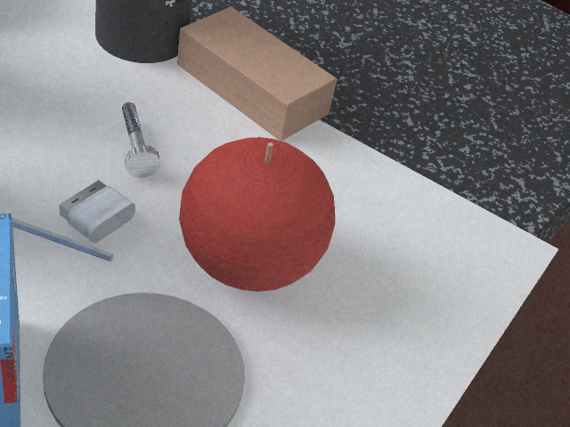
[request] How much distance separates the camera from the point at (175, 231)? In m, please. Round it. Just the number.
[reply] 0.49
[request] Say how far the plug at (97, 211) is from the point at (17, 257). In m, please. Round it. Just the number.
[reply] 0.05
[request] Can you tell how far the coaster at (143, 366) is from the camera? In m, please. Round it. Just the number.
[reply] 0.42
